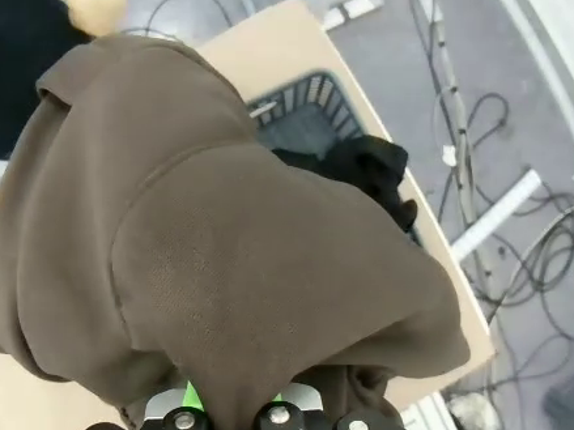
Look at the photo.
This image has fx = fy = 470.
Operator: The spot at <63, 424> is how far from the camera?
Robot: The camera is 64.2 centimetres from the spot at <63, 424>.
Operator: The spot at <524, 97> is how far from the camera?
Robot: The camera is 153.6 centimetres from the spot at <524, 97>.
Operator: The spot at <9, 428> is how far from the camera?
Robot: The camera is 64.2 centimetres from the spot at <9, 428>.
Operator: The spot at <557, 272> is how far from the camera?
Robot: The camera is 154.3 centimetres from the spot at <557, 272>.
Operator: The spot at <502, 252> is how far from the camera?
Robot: The camera is 154.3 centimetres from the spot at <502, 252>.
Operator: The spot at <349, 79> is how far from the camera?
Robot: The camera is 63.8 centimetres from the spot at <349, 79>.
